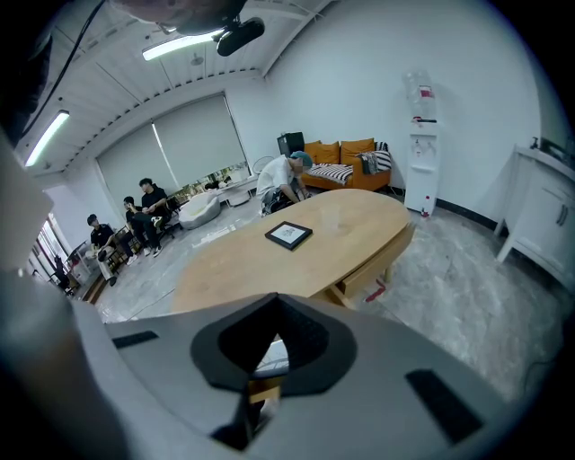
**Question:** Straight-line distance, pixel (x=180, y=162) to pixel (x=243, y=193)?
1: 5.1 feet
2: 8.7 feet
**Answer:** 1

**Question:** What's the difference between how far pixel (x=264, y=209) is and how far pixel (x=172, y=278) is from the camera?
1: 3.3 feet
2: 1.9 feet
**Answer:** 2

**Question:** For this image, determine the depth of pixel (x=199, y=208).
1: 4.2 feet
2: 7.6 feet
**Answer:** 2

**Question:** Can you tell how far pixel (x=180, y=162) is from the camera?
1: 12.0 feet
2: 7.5 feet
**Answer:** 2

**Question:** At what distance from the camera does pixel (x=363, y=173) appear?
1: 6.9 feet
2: 3.7 feet
**Answer:** 2

